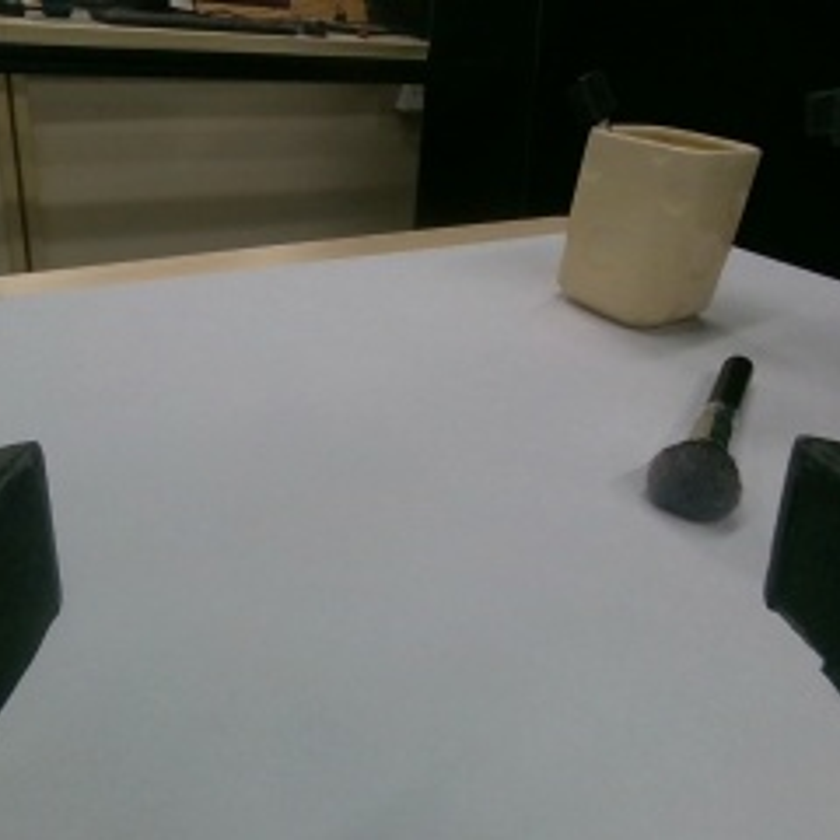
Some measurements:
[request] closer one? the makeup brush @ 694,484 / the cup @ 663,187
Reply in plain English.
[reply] Checking the makeup brush @ 694,484 against the cup @ 663,187, the one with less depth is the makeup brush.
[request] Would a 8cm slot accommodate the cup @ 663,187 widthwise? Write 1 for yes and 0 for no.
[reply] 0
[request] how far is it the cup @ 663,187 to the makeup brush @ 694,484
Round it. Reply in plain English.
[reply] distance from the cup @ 663,187 to the makeup brush @ 694,484 is roughly 21cm
